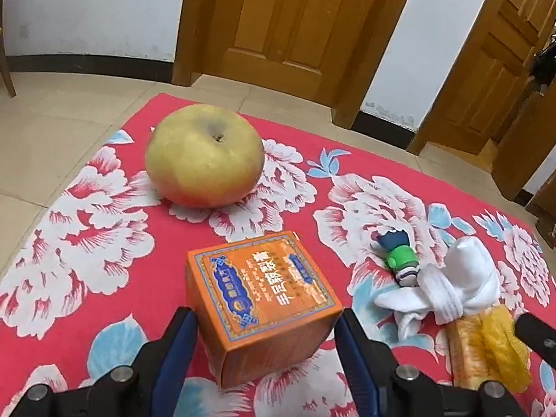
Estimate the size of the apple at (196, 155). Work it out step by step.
Real size ≈ 7.3 cm
Edges: (146, 145), (263, 169)
Size in pixels = √((263 - 146)² + (169 - 145)²) = 119 px
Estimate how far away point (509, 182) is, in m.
1.633
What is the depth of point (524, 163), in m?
1.498
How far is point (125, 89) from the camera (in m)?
1.341
